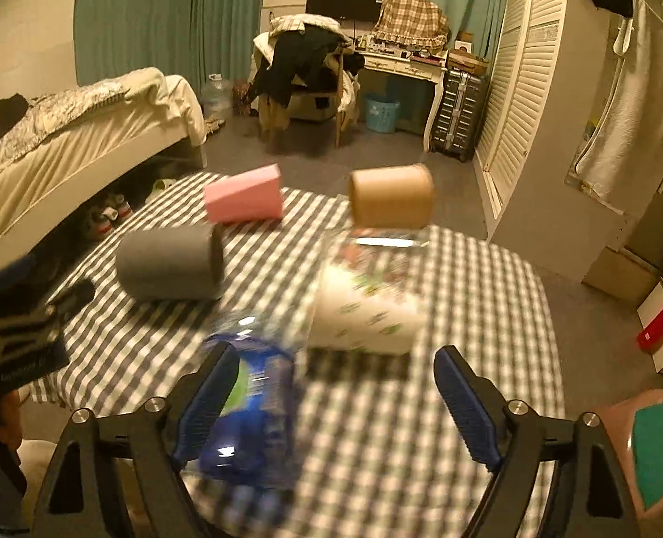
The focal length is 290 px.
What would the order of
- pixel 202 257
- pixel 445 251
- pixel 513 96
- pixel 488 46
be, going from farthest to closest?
pixel 488 46
pixel 513 96
pixel 445 251
pixel 202 257

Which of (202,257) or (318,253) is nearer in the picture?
(202,257)

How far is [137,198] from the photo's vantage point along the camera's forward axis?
1283 millimetres

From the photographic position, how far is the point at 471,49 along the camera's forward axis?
1.65 m

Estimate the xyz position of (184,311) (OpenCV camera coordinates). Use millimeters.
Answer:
(-141, 41, 251)

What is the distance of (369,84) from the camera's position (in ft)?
7.18

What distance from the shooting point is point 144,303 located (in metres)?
0.25

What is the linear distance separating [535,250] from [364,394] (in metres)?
1.31

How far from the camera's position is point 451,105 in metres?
1.76

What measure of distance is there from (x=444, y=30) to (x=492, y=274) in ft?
7.96

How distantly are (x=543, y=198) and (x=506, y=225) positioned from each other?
8.67 inches

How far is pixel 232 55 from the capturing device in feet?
7.96

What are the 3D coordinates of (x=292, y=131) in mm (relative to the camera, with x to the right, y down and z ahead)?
(-317, -1095, 2106)

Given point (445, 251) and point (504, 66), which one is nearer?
point (445, 251)

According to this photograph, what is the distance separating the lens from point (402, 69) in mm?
1705

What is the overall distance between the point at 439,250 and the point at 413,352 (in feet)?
0.52

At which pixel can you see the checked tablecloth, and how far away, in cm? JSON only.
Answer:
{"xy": [408, 446], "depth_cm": 18.2}

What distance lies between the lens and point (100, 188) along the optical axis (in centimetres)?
92.1

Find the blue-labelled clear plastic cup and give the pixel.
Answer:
[249, 404]
